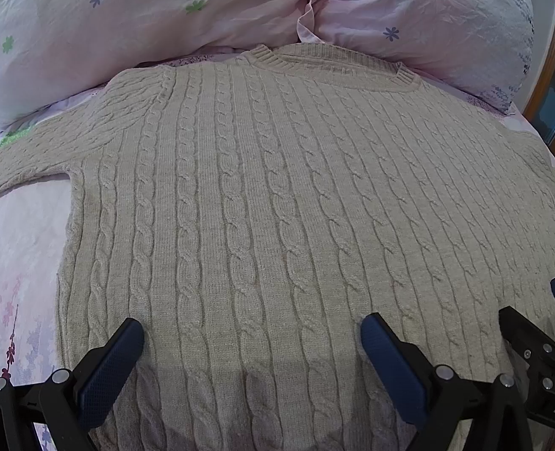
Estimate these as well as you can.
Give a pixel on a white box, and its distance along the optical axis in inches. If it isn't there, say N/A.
N/A
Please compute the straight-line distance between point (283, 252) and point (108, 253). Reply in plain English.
I get 3.8 inches.
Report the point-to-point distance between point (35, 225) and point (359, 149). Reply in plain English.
Roughly 9.9 inches.
